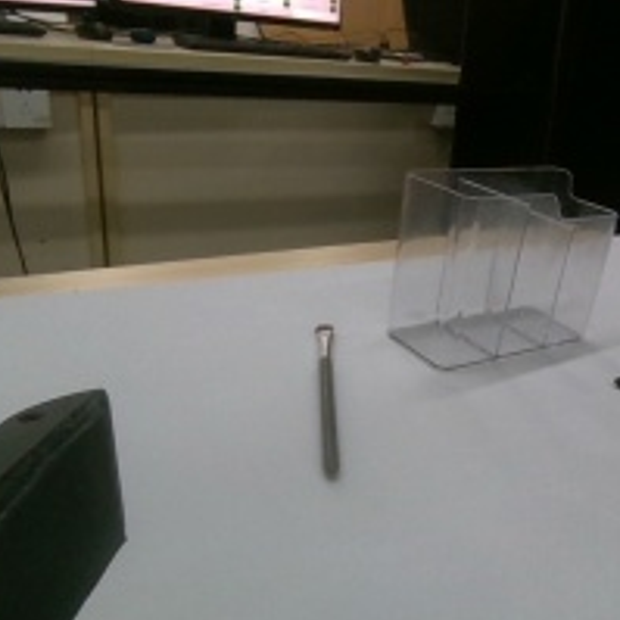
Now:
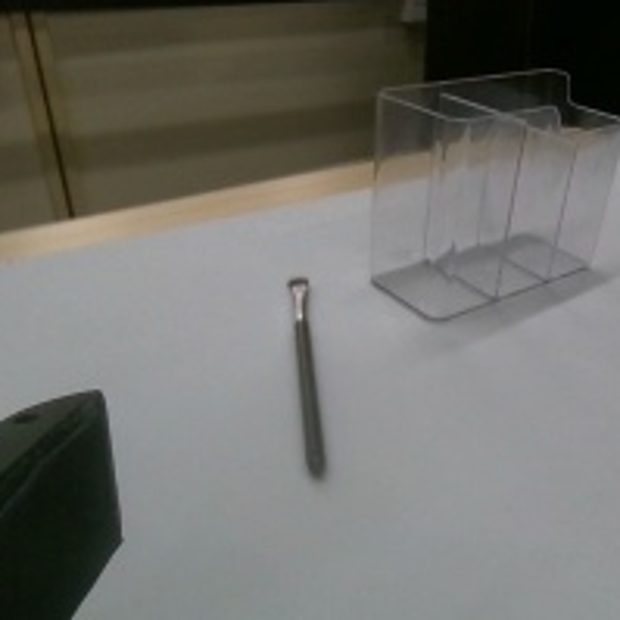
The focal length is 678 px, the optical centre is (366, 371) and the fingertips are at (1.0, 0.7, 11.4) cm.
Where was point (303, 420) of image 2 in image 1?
[321, 435]
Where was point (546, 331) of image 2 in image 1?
[540, 386]
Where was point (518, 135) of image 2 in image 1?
[522, 217]
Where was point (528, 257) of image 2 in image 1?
[527, 325]
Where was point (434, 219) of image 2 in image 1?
[447, 288]
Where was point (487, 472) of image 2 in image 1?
[479, 490]
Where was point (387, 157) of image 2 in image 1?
[409, 236]
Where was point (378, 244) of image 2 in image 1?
[397, 304]
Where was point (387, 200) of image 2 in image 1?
[408, 270]
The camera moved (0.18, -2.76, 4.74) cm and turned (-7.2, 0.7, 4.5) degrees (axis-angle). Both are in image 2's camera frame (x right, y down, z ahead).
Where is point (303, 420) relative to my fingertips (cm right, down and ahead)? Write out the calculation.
Match in image 1: (321, 435)
Lens distortion: small
Without the rotation = (321, 435) rotated by (7.2, -0.7, -4.5) degrees = (315, 353)
Parallax in y = 353 − 420 = -67 px
Pixels from centre = 353 − 371 = -18 px
Depth = (focal length × move down − pixels from centre × move ahead) ÷ parallax = (678 × (-2.76) − (-18) × 4.74) ÷ (-67) = (-1871.28 − (-85.32)) ÷ (-67) = -1785.96 ÷ (-67) = 26.7 cm
Right of the camera = (x − centre x) × depth ÷ focal length = (303 − 366) × 26.7 ÷ 678 = -2.5 cm
Down from the camera = (y − centre y) × depth ÷ focal length = (420 − 371) × 26.7 ÷ 678 = 1.9 cm
From the fingertips = (right, down, depth) − fingertips = (-2.5, 1.9, 26.7) − (1.0, 0.7, 11.4) = (-3.5, 1.2, 15.3) cm
Between the fingers? no
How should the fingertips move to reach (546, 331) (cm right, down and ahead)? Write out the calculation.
Match in image 1: (540, 386)
Lens distortion: small
Without the rotation = (540, 386) rotated by (7.2, -0.7, -4.5) degrees = (530, 287)
Parallax in y = 287 − 331 = -44 px
Pixels from centre = 287 − 371 = -84 px
Depth = (focal length × move down − pixels from centre × move ahead) ÷ parallax = (678 × (-2.76) − (-84) × 4.74) ÷ (-44) = (-1871.28 − (-398.16)) ÷ (-44) = -1473.12 ÷ (-44) = 33.5 cm
Right of the camera = (x − centre x) × depth ÷ focal length = (546 − 366) × 33.5 ÷ 678 = 8.9 cm
Down from the camera = (y − centre y) × depth ÷ focal length = (331 − 371) × 33.5 ÷ 678 = -2.0 cm
From the fingertips = (right, down, depth) − fingertips = (8.9, -2.0, 33.5) − (1.0, 0.7, 11.4) = (7.9, -2.7, 22.1) cm
Between the fingers? no
